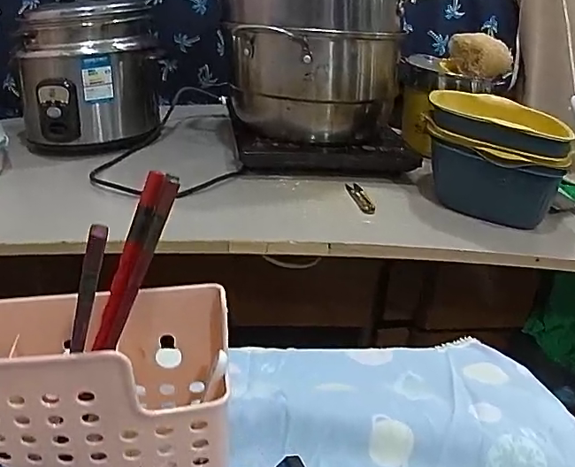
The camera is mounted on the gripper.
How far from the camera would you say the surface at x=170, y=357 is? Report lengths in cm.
32.4 cm
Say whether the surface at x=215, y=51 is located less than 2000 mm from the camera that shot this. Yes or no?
yes
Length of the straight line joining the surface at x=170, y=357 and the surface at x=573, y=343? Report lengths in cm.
77.5 cm
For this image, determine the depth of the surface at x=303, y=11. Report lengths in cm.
72.9 cm
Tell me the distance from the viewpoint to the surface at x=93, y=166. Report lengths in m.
0.837 m
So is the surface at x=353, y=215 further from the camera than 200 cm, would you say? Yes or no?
no
